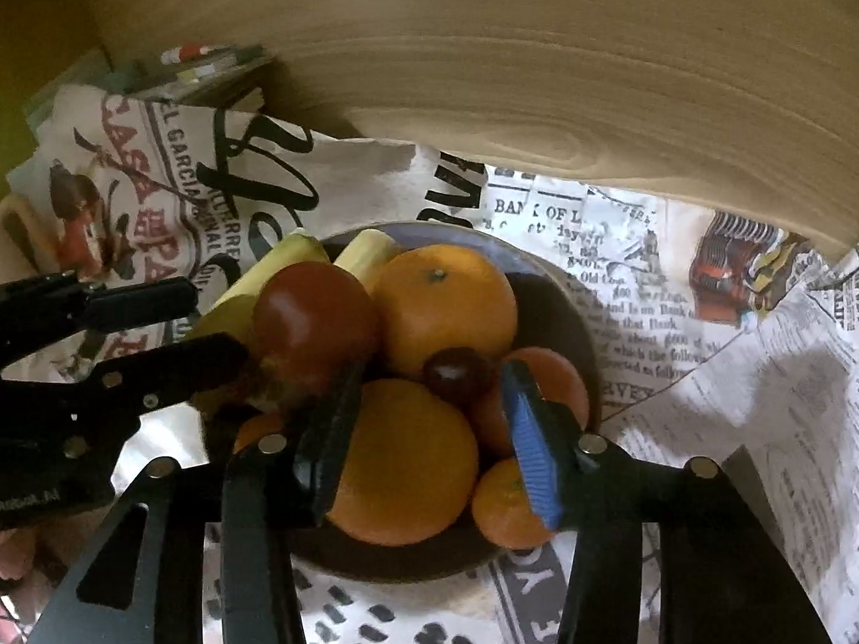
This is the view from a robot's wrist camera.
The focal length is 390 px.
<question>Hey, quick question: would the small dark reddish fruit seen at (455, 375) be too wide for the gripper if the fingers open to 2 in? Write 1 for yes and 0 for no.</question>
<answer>0</answer>
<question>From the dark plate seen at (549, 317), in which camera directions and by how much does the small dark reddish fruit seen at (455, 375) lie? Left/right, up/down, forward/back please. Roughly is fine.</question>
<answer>left: 2 in, then down: 1 in, then back: 2 in</answer>
